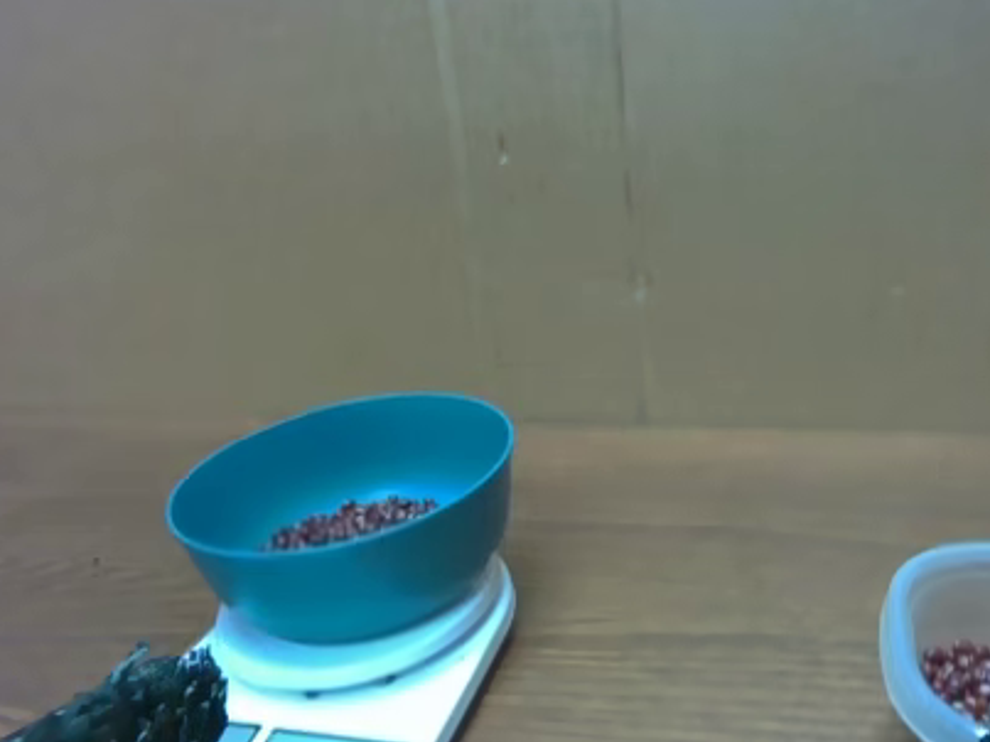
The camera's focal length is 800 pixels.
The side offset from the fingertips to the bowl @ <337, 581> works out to 11.6cm left.
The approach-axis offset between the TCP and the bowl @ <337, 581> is 19.8cm.
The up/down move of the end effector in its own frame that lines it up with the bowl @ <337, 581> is 13.2cm down.
